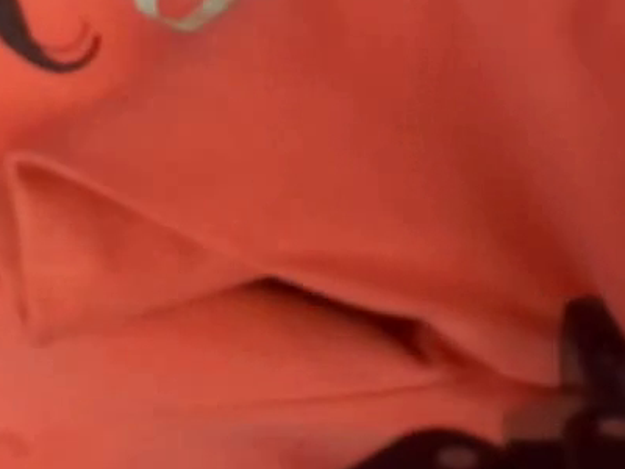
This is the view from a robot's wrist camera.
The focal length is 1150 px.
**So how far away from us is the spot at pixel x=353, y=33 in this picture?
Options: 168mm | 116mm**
168mm

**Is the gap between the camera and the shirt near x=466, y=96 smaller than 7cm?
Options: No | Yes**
No

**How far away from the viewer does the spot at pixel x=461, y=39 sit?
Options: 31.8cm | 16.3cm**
16.3cm

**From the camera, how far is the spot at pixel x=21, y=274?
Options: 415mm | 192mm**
192mm

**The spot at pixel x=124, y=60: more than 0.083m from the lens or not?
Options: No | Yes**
Yes

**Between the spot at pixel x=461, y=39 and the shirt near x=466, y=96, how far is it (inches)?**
0.3in.

